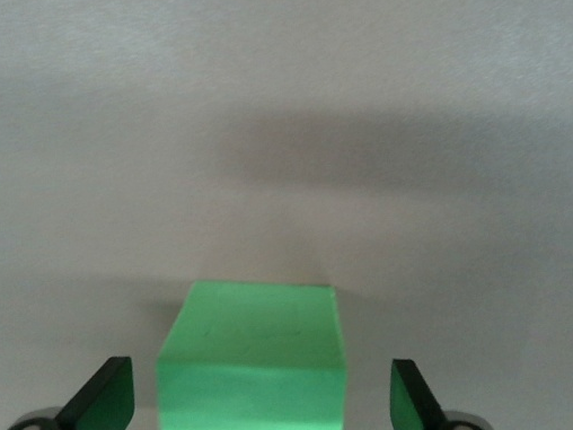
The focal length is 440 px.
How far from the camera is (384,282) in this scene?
197 millimetres

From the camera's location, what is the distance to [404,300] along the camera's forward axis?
199 millimetres

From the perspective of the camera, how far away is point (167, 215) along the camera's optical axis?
0.186 meters

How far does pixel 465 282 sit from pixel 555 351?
2.44 inches

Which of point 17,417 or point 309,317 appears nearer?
point 309,317

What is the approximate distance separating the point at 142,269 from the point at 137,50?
0.091m

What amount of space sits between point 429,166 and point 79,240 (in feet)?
0.499

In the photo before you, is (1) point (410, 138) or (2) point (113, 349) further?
(2) point (113, 349)

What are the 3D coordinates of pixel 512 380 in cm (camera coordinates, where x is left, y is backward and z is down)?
(-11.2, -21.4, 8.2)

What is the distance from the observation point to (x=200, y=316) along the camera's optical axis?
16.6 cm

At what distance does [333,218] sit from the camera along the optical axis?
18.7cm

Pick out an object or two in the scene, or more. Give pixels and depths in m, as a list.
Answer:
- green block (252, 394): 0.141 m

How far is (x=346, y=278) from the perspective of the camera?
7.70 inches

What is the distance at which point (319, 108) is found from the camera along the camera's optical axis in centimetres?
17.4

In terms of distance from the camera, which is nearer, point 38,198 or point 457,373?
point 38,198

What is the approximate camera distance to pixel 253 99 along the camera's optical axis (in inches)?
6.80

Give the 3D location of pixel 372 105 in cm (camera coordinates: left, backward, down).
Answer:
(-3.4, -17.4, -4.4)
